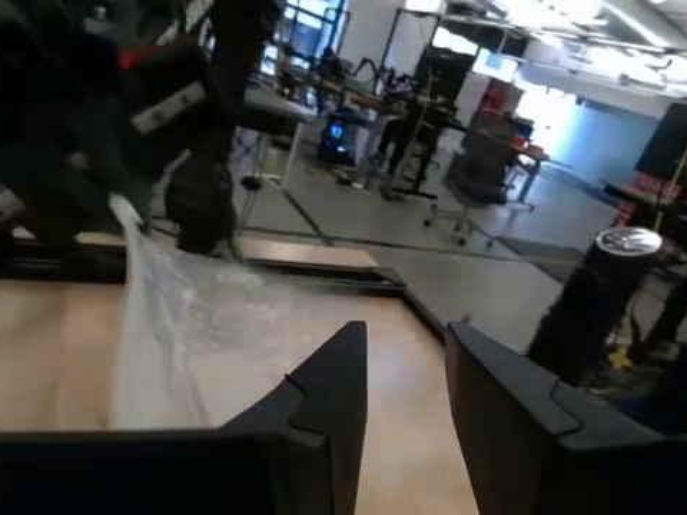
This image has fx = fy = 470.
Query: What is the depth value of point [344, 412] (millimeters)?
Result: 66 millimeters
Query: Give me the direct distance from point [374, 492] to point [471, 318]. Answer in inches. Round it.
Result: 97 inches
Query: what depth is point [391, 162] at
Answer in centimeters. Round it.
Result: 472 centimeters
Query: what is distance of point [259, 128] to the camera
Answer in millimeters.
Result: 1010 millimeters
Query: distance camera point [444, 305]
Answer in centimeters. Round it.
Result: 282 centimeters
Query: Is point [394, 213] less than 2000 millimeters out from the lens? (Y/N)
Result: N
